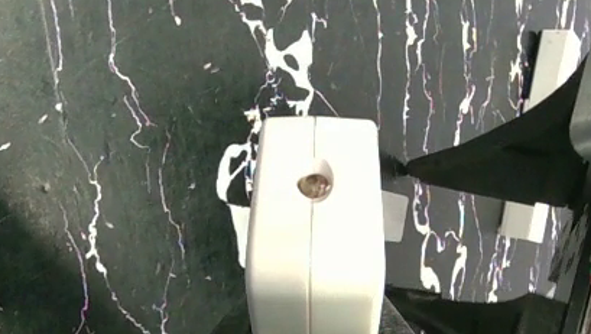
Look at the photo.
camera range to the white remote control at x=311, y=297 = 9 cm
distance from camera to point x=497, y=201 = 43 cm
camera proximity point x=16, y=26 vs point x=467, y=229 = Point x=16, y=26
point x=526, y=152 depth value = 26 cm
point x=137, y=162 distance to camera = 19 cm
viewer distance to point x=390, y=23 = 29 cm
